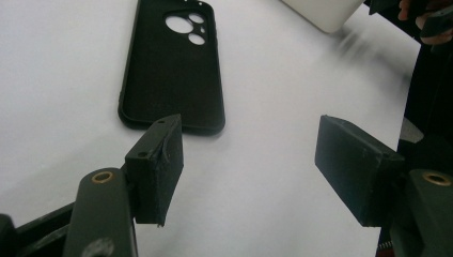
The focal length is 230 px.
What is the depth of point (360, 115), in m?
0.27
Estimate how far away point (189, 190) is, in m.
0.16
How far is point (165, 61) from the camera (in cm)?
20.6
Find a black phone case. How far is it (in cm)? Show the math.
Position in the image: (172, 85)
Opposite edges: (126, 66), (218, 66)
Size in the image = 218 - 126 = 92 px
Actual size ~ 8.2 cm
Distance = focal length * actual size / size in the image = 230 * 8.2 / 92 = 20.5 cm
